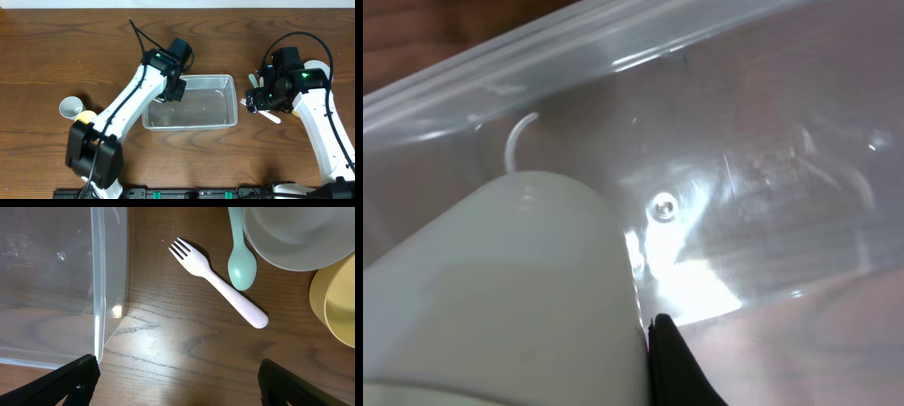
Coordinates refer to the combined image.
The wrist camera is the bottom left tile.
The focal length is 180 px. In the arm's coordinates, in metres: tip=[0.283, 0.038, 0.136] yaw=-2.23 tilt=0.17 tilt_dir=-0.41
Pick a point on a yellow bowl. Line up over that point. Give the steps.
Yellow bowl: at (339, 301)
Going straight down, the gripper lands at: (181, 302)
Offset right in the picture: about 0.195 m
Offset up in the picture: about 0.008 m
Picture right, in the arm's axes = (cos(yaw), sin(yaw)) = (cos(-2.23), sin(-2.23)) = (-0.612, -0.790)
Picture up, in the arm's axes = (-sin(yaw), cos(yaw)) = (0.790, -0.612)
Move = offset right * picture right + offset up * picture up = 0.195 * (-0.612, -0.790) + 0.008 * (0.790, -0.612) = (-0.113, -0.159) m
Goal = tip + move = (0.283, 0.038) + (-0.113, -0.159) = (0.170, -0.121) m
Length of the move = sqrt((-0.113)^2 + (-0.159)^2) = 0.195 m
Lined up to begin with (within 0.02 m)? 0.195 >= 0.02, so no
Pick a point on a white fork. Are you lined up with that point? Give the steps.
White fork: at (222, 290)
Going straight down, the gripper lands at: (181, 302)
Offset right in the picture: about 0.051 m
Offset up in the picture: about 0.019 m
Picture right, in the arm's axes = (cos(yaw), sin(yaw)) = (cos(-2.23), sin(-2.23)) = (-0.612, -0.790)
Picture up, in the arm's axes = (-sin(yaw), cos(yaw)) = (0.790, -0.612)
Move = offset right * picture right + offset up * picture up = 0.051 * (-0.612, -0.790) + 0.019 * (0.790, -0.612) = (-0.016, -0.052) m
Goal = tip + move = (0.283, 0.038) + (-0.016, -0.052) = (0.267, -0.014) m
Length of the move = sqrt((-0.016)^2 + (-0.052)^2) = 0.054 m
Lined up (within 0.02 m)? 0.054 >= 0.02, so no
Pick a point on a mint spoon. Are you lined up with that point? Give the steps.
Mint spoon: at (242, 259)
Going straight down, the gripper lands at: (181, 302)
Offset right in the picture: about 0.071 m
Offset up in the picture: about 0.057 m
Picture right, in the arm's axes = (cos(yaw), sin(yaw)) = (cos(-2.23), sin(-2.23)) = (-0.612, -0.790)
Picture up, in the arm's axes = (-sin(yaw), cos(yaw)) = (0.790, -0.612)
Move = offset right * picture right + offset up * picture up = 0.071 * (-0.612, -0.790) + 0.057 * (0.790, -0.612) = (0.002, -0.091) m
Goal = tip + move = (0.283, 0.038) + (0.002, -0.091) = (0.285, -0.053) m
Length of the move = sqrt(0.002^2 + (-0.091)^2) = 0.091 m
Lined up (within 0.02 m)? 0.091 >= 0.02, so no
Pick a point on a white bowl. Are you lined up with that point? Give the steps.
White bowl: at (299, 234)
Going straight down, the gripper lands at: (181, 302)
Offset right in the picture: about 0.135 m
Offset up in the picture: about 0.086 m
Picture right, in the arm's axes = (cos(yaw), sin(yaw)) = (cos(-2.23), sin(-2.23)) = (-0.612, -0.790)
Picture up, in the arm's axes = (-sin(yaw), cos(yaw)) = (0.790, -0.612)
Move = offset right * picture right + offset up * picture up = 0.135 * (-0.612, -0.790) + 0.086 * (0.790, -0.612) = (-0.015, -0.159) m
Goal = tip + move = (0.283, 0.038) + (-0.015, -0.159) = (0.268, -0.121) m
Length of the move = sqrt((-0.015)^2 + (-0.159)^2) = 0.160 m
Lined up (within 0.02 m)? 0.160 >= 0.02, so no
